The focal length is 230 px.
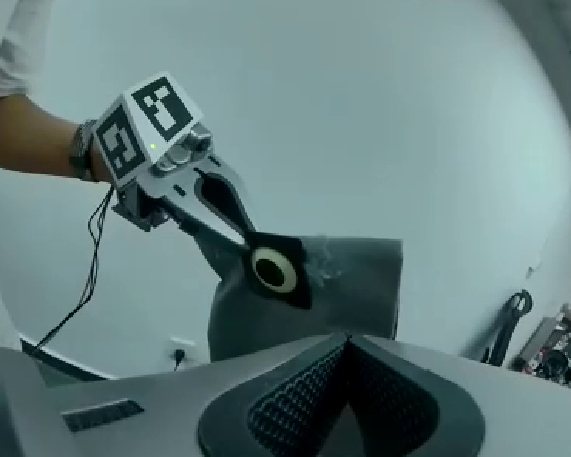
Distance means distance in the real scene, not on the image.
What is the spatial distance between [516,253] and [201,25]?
1.66 metres

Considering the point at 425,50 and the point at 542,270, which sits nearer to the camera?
the point at 425,50

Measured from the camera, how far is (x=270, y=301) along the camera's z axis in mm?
271

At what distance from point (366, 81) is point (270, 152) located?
335mm

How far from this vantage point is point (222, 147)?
1.972 ft

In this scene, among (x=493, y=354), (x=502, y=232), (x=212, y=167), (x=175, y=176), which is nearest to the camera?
(x=175, y=176)

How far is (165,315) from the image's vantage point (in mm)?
750

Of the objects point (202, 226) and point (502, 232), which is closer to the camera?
point (202, 226)

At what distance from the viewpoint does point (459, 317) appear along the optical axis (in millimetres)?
967

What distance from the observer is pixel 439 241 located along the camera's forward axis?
773 mm

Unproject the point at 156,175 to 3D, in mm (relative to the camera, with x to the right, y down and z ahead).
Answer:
(-121, -47, 212)

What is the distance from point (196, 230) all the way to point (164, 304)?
0.62 metres

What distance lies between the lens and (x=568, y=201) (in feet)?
2.62

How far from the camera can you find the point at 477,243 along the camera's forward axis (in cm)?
80.1

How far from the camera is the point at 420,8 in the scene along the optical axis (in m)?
0.47

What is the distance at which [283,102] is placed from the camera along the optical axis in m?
0.57

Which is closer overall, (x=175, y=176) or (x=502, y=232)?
(x=175, y=176)

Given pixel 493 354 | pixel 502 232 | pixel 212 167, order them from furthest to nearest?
pixel 493 354 > pixel 502 232 > pixel 212 167

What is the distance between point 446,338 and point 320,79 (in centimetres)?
137.5

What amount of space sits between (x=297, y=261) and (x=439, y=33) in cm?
84.0

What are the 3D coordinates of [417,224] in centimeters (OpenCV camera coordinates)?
(46.2, -1.1, 73.5)

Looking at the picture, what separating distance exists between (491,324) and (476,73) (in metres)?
1.48

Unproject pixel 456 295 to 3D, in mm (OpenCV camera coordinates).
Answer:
(795, 340, 901)
